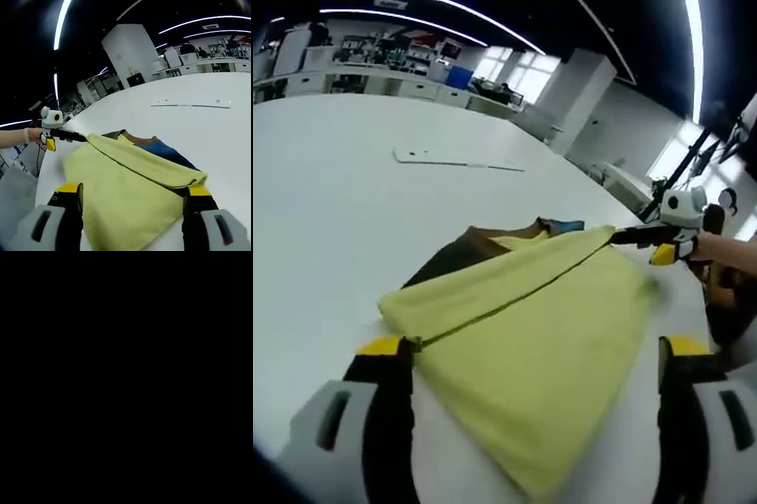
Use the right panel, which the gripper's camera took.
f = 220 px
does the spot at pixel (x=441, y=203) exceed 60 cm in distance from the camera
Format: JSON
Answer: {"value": false}
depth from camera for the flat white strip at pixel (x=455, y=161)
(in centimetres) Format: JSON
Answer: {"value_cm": 36.3}
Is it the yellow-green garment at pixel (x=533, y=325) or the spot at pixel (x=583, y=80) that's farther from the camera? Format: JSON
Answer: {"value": "spot at pixel (x=583, y=80)"}
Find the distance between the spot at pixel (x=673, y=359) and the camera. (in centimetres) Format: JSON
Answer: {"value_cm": 6.8}
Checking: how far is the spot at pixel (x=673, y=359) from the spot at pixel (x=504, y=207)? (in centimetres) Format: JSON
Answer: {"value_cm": 28.4}
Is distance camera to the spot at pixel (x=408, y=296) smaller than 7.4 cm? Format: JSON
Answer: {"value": false}
